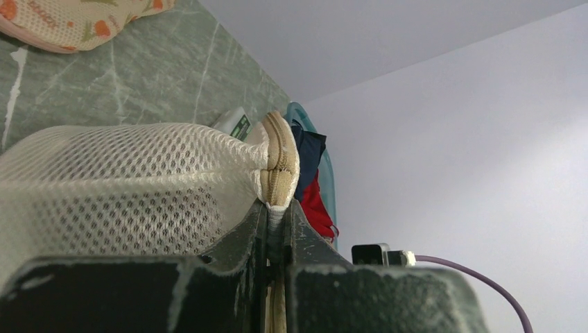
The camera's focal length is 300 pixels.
Depth to the spot at pixel (260, 159), please. (in cm) Number only.
14.3
In this picture, how far from the camera is the spot at pixel (491, 197)? (in cm) Number only.
62.3
How far does the spot at pixel (260, 159) sit from the spot at pixel (78, 15)? (in cm) Number only.
25.1
